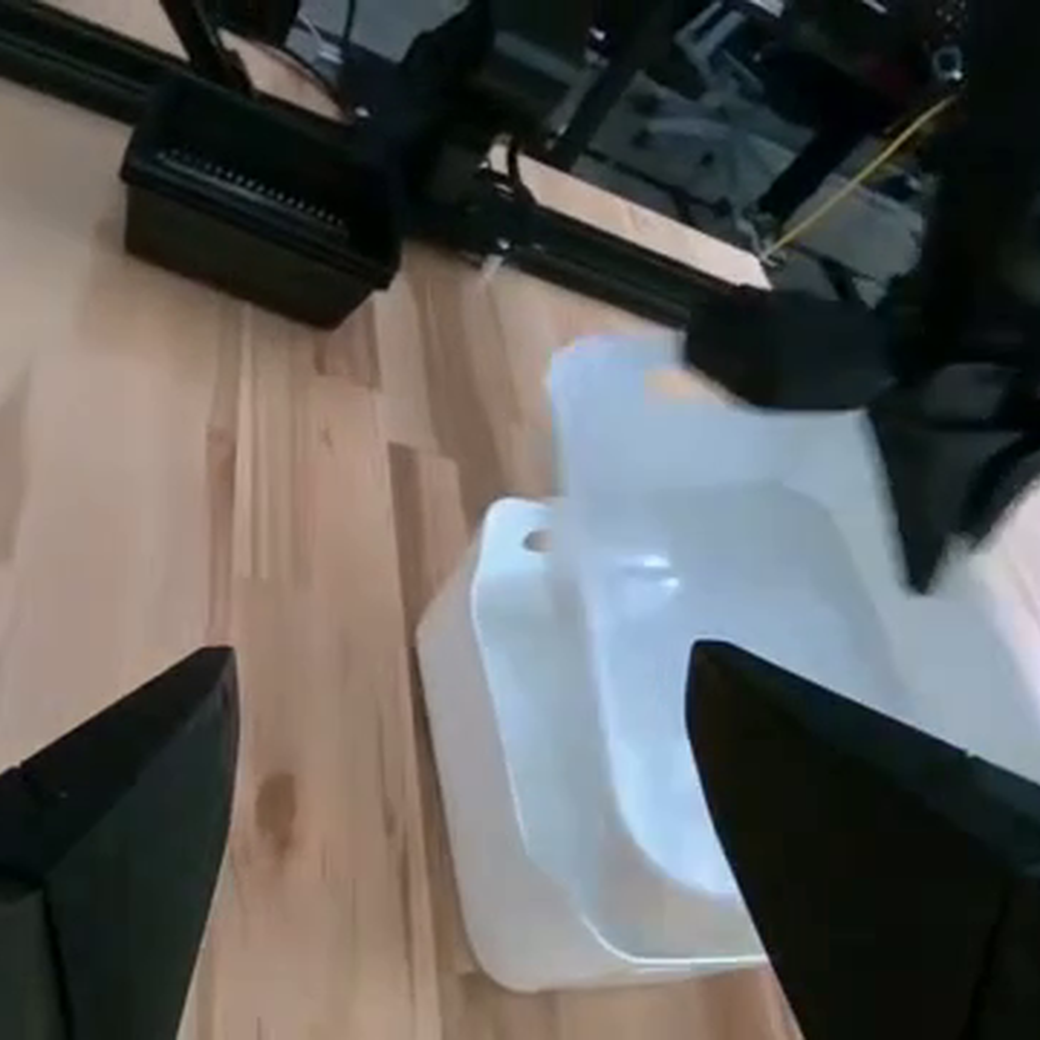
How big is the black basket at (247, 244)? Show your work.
Real span ≈ 15.8 cm
Edge pixels: (128, 148), (398, 257)
Span in the image = √((398 − 128)² + (257 − 148)²) = 291 px
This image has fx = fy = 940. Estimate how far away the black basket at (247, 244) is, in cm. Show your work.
Depth = focal length × real span ÷ span in the image = 940 × 15.8 ÷ 291 = 51.0 cm
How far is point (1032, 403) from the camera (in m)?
0.294
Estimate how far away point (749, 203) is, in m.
3.021
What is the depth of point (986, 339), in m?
0.284
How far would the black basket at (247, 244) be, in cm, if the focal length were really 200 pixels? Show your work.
Depth = focal length × real span ÷ span in the image = 200 × 15.8 ÷ 291 = 10.9 cm
